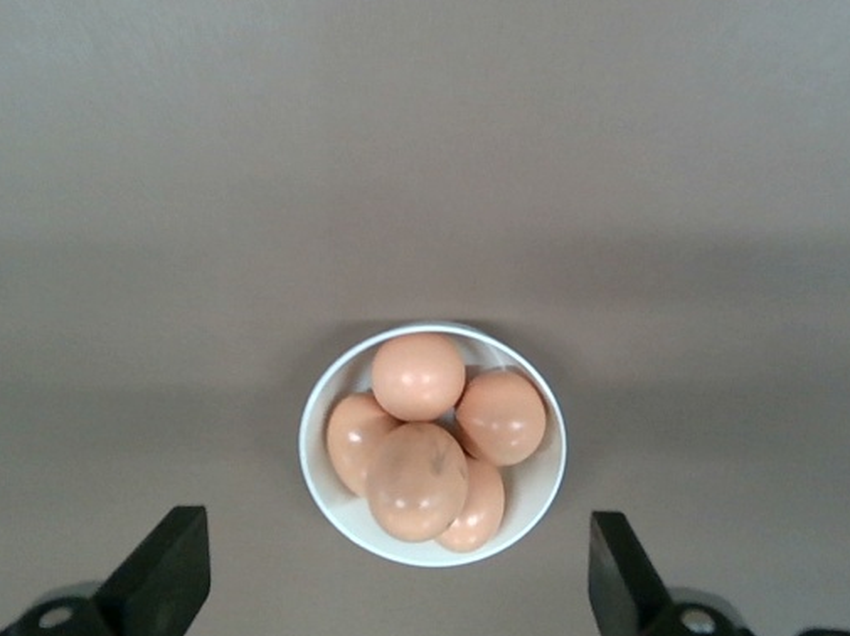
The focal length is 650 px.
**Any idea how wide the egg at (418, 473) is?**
I'd estimate 4.0 cm.

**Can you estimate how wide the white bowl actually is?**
The white bowl: about 11.9 cm.

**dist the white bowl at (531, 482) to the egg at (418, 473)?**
Roughly 7.5 cm in a straight line.

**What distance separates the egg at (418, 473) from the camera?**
Maybe 25.3 cm.

